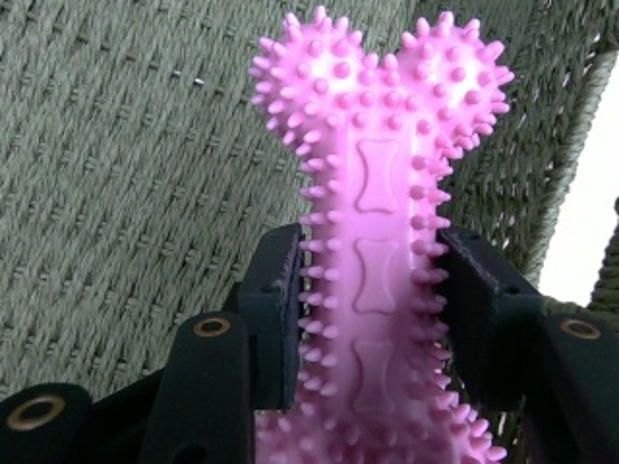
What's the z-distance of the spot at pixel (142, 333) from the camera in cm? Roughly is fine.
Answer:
19
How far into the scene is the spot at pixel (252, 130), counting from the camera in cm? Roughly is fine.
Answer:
19
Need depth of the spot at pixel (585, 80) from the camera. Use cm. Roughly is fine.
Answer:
13
